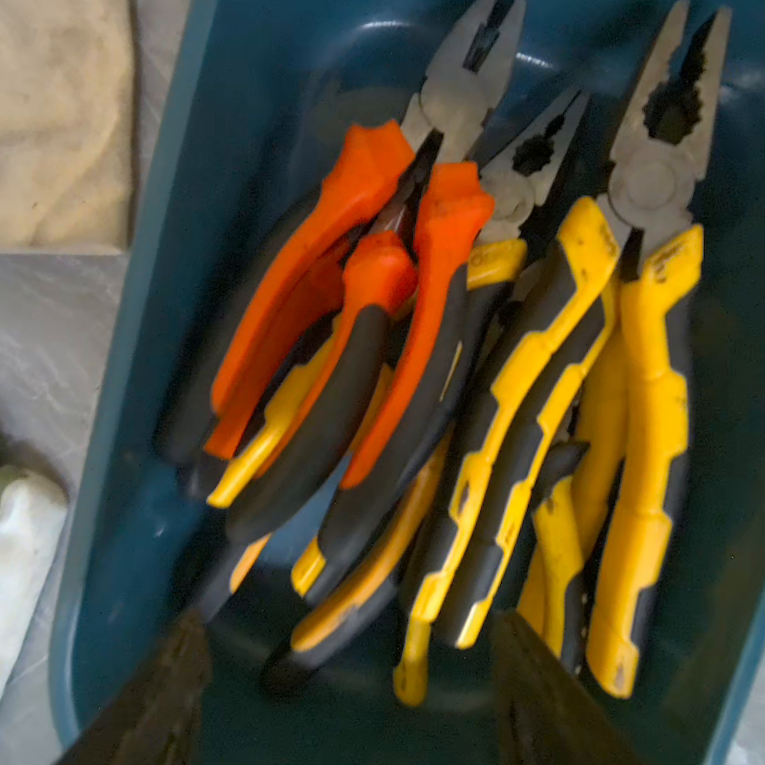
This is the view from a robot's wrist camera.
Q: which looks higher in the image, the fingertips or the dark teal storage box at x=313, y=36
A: The dark teal storage box at x=313, y=36.
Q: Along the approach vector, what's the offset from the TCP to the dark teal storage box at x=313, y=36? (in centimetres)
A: Approximately 11.5 cm.
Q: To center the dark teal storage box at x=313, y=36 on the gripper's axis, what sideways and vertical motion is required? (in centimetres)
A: Left by 1.0 cm; up by 10.7 cm.
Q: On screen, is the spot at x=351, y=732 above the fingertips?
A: No.
